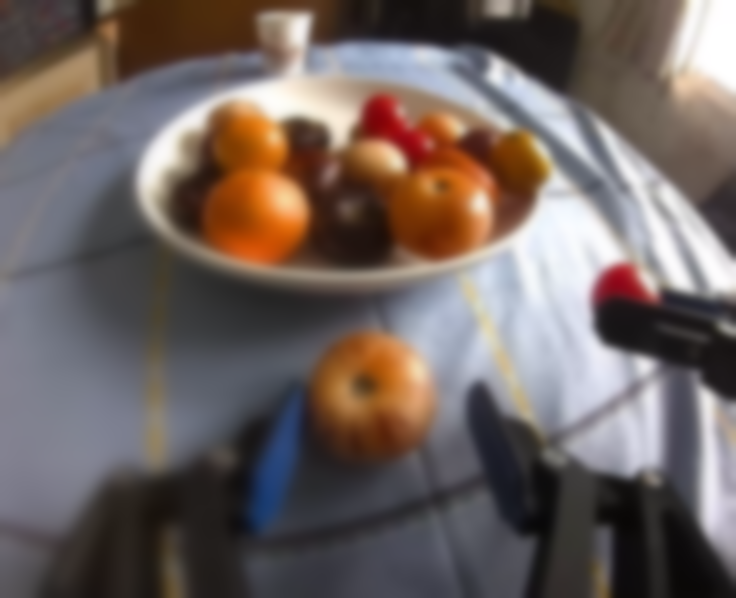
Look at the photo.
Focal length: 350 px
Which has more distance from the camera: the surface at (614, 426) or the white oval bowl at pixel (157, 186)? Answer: The white oval bowl at pixel (157, 186).
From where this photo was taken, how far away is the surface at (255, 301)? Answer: Approx. 16.2 cm.
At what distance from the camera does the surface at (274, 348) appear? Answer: Approx. 14.8 cm.
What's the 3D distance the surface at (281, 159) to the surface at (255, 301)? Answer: Approx. 7.3 cm.
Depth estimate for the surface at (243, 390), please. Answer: Approx. 13.5 cm.
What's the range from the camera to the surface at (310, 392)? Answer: Approx. 11.5 cm.
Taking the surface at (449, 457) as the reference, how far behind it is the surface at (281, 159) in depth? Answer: Approx. 4.1 cm.
